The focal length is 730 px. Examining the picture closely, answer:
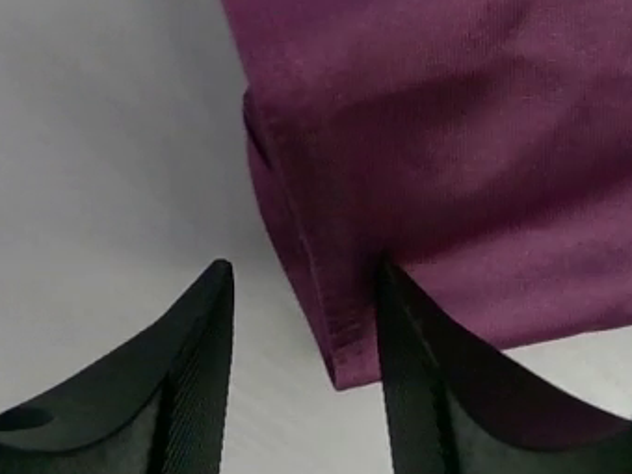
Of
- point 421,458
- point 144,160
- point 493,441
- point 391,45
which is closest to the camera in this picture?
point 493,441

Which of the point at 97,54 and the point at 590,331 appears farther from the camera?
the point at 590,331

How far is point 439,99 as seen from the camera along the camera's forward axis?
0.436 ft

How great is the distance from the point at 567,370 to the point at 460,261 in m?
0.043

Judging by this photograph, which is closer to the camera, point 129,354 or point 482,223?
point 129,354

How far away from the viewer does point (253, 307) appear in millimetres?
161

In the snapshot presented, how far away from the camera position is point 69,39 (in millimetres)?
135

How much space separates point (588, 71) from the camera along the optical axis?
0.130 metres

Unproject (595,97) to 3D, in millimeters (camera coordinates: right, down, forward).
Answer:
(52, -26, 132)

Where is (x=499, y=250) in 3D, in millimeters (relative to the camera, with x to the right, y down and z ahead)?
(36, 2, 146)

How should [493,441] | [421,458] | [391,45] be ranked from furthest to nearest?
1. [391,45]
2. [421,458]
3. [493,441]

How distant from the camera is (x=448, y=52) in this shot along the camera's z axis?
0.127 m

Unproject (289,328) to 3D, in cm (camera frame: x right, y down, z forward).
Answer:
(-0.6, 2.0, 16.4)

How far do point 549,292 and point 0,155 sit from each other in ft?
0.377

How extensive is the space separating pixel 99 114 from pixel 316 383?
7.7 centimetres

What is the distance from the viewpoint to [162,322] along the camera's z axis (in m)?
0.113

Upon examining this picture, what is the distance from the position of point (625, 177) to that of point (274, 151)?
0.067 m

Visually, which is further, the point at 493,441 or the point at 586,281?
the point at 586,281

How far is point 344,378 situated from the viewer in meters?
0.163

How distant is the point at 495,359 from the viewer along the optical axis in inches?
3.84

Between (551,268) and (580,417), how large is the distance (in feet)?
0.246

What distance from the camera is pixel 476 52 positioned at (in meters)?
0.128

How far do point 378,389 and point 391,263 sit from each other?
0.130 ft
